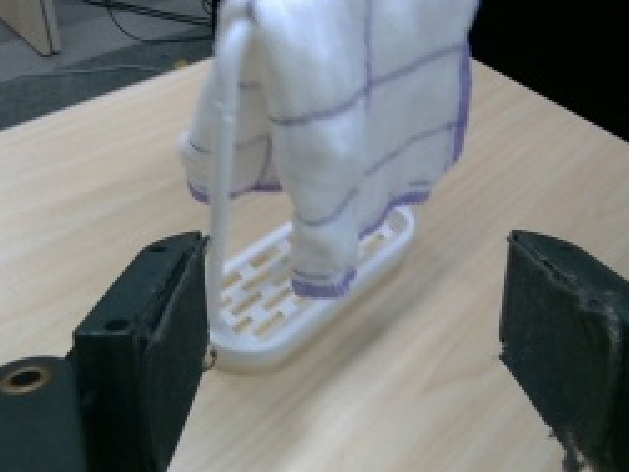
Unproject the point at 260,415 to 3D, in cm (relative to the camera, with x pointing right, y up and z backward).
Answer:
(-2.7, -9.1, -27.6)

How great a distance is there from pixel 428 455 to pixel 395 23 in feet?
0.679

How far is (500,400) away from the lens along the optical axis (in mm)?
304

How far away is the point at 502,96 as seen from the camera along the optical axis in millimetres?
539

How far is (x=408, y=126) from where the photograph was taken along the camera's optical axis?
24.7 cm

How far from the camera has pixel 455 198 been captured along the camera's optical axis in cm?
41.7

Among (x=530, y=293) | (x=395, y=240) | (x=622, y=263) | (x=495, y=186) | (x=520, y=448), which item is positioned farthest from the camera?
(x=495, y=186)

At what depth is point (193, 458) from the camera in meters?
0.257

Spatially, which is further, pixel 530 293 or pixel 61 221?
pixel 61 221

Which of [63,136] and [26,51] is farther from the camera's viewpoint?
[26,51]

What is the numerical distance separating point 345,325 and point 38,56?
5.164 feet

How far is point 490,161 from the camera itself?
45.8 centimetres

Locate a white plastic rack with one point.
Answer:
(285, 305)

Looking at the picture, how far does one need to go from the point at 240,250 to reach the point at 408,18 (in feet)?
0.619

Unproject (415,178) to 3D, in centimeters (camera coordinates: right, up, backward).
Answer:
(5.3, 3.0, -28.1)

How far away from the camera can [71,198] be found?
1.164 ft

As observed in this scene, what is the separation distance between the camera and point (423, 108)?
0.815 ft

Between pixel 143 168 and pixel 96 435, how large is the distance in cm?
33.7
